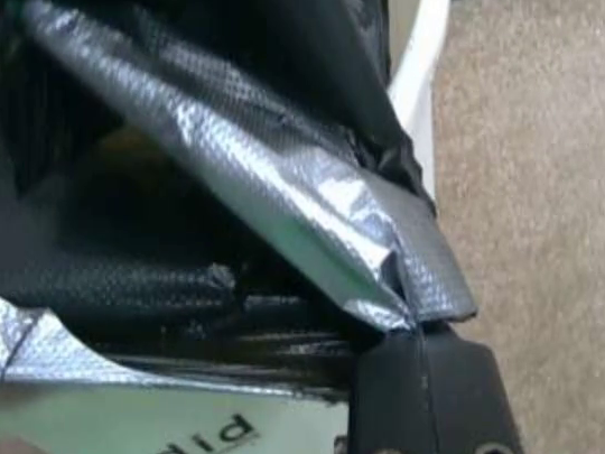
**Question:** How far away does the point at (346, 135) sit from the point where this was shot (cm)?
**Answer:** Depth: 13 centimetres.

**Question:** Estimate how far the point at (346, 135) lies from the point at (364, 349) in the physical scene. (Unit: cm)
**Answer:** 4 centimetres or so.

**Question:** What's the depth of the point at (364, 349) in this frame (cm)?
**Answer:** Maybe 13 centimetres.

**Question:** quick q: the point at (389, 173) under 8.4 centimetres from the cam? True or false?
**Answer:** False

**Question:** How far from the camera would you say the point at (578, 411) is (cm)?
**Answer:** Approximately 35 centimetres.

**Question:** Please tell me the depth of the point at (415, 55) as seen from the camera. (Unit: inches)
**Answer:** The point at (415, 55) sits about 7 inches away.

